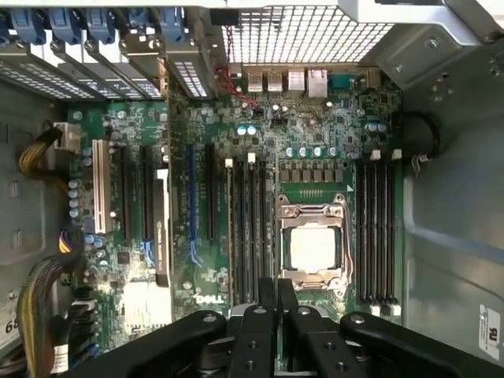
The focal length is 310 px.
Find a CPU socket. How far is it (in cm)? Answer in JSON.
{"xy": [316, 230], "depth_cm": 29.6}
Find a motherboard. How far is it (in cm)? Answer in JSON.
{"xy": [198, 198], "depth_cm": 29.8}
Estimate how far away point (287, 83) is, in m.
0.277
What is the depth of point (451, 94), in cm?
22.8
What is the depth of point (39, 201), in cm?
26.3
